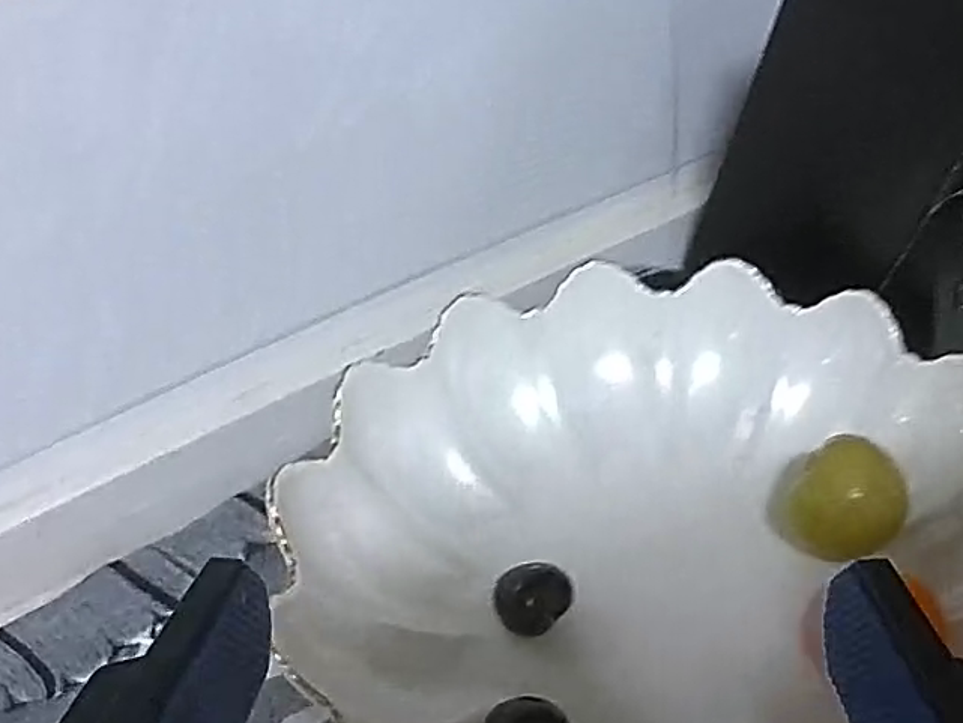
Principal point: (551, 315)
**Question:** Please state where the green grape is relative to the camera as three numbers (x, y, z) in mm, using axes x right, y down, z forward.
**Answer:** (110, 61, 326)

